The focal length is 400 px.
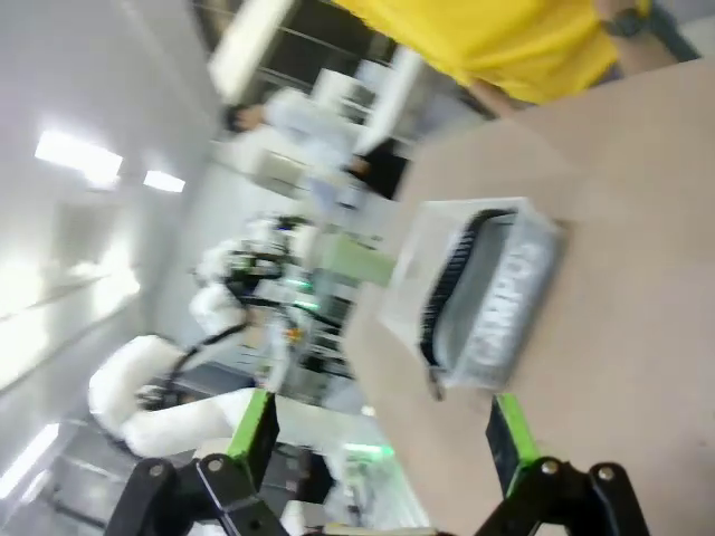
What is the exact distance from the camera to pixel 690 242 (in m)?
0.250

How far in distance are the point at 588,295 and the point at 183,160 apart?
4641 millimetres

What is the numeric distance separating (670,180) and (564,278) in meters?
0.157

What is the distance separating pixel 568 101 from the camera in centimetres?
47.6

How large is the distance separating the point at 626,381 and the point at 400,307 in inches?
16.65

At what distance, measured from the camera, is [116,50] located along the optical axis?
76.23 inches

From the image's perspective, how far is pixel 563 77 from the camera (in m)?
0.514

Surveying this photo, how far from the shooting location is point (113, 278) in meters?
3.359

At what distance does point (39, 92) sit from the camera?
4.674 ft

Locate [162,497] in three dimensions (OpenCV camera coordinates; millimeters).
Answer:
(-44, 50, 75)

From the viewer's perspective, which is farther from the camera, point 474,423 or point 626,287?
point 474,423

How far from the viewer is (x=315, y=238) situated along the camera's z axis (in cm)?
227.3

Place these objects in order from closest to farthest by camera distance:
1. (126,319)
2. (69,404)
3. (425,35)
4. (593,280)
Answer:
(593,280), (425,35), (69,404), (126,319)

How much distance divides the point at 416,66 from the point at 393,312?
1314 millimetres

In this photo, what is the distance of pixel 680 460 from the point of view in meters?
0.200

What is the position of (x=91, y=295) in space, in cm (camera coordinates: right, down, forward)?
(-230.9, 16.7, 296.8)

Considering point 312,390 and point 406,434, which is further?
point 312,390

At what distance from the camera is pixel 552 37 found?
454mm

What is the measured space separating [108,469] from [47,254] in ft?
6.465

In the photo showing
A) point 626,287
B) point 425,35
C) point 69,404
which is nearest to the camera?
point 626,287

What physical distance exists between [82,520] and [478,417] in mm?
653

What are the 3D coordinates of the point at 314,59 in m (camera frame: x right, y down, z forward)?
(-0.596, -2.922, 4.922)

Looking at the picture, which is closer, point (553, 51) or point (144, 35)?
point (553, 51)
